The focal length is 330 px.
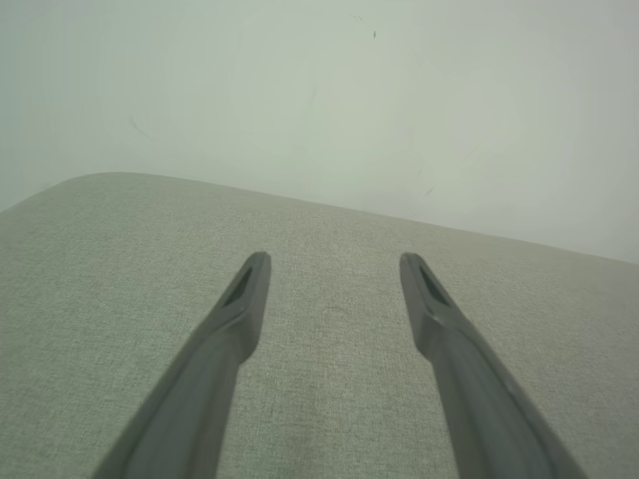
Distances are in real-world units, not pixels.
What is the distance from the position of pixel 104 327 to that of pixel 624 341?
18.71 inches

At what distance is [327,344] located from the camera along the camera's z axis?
24.2 centimetres

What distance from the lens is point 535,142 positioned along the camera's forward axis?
2.044 ft

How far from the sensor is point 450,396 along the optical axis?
0.232 ft

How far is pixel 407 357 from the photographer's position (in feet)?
0.801

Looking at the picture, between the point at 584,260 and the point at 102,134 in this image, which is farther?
the point at 102,134

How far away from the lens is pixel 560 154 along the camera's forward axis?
633 millimetres

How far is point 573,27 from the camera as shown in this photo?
53.1 centimetres

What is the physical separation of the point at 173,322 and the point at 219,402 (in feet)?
0.618

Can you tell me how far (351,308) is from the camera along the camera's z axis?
0.912 feet

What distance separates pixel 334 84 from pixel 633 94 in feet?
1.863

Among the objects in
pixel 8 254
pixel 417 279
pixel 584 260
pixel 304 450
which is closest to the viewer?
pixel 417 279

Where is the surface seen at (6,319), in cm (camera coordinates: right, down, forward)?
(-21.8, 5.5, 21.4)

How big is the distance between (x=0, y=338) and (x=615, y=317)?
22.33 inches

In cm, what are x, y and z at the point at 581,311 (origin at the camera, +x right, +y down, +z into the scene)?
(29.1, 8.0, 34.1)

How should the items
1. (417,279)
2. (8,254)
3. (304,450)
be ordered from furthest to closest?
(8,254)
(304,450)
(417,279)

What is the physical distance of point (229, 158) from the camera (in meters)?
0.635

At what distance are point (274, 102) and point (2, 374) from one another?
21.11 inches

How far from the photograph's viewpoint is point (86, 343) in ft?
0.684

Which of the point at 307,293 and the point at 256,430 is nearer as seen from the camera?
the point at 256,430

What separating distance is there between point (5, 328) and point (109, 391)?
95 millimetres

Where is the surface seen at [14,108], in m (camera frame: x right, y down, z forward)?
(-0.567, -0.245, 0.581)
